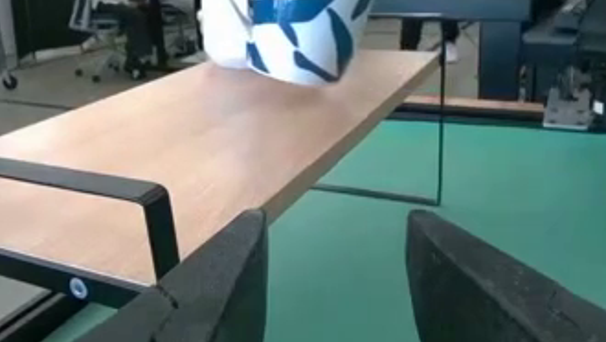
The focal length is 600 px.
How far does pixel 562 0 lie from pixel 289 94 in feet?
3.110

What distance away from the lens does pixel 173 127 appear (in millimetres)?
350

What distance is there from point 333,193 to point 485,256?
0.517 meters

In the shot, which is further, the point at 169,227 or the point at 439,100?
the point at 439,100

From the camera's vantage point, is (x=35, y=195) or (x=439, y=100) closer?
(x=35, y=195)

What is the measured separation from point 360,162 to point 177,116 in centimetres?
33.5

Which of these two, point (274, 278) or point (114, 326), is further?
point (274, 278)

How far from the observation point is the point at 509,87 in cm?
111.7

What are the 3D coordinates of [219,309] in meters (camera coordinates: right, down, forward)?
(-0.010, 0.016, 0.069)

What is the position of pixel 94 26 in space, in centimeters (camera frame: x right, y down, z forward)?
(-140.1, -96.9, 388.8)

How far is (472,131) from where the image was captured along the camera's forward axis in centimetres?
74.3

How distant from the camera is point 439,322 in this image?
0.091 m

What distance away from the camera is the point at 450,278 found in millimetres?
85

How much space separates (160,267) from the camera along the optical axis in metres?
0.180

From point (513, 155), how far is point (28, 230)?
0.554 metres

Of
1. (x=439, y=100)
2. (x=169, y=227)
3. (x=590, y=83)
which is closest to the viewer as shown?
(x=169, y=227)

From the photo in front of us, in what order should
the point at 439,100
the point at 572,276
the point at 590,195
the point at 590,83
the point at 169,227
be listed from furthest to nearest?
the point at 439,100
the point at 590,83
the point at 590,195
the point at 572,276
the point at 169,227

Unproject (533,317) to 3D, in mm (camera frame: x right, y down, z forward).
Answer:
(26, 16, 68)

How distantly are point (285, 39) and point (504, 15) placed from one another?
79.3 cm

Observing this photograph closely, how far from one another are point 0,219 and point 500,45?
3.399 ft

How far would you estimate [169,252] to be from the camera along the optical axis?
0.180 m

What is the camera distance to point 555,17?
3.489 feet

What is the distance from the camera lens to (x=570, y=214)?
0.540 meters
